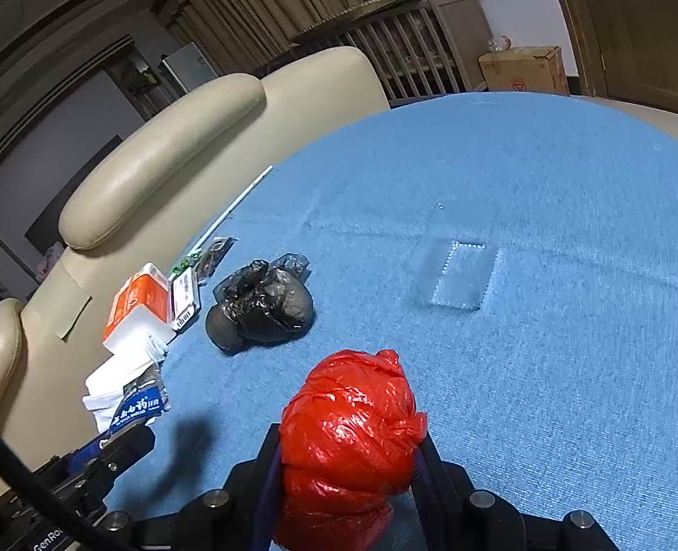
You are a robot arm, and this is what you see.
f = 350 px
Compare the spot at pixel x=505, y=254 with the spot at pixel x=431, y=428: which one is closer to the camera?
The spot at pixel x=431, y=428

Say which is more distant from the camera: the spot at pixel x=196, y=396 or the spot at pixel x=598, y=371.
The spot at pixel x=196, y=396

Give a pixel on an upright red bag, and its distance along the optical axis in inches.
x=346, y=450, 3 inches

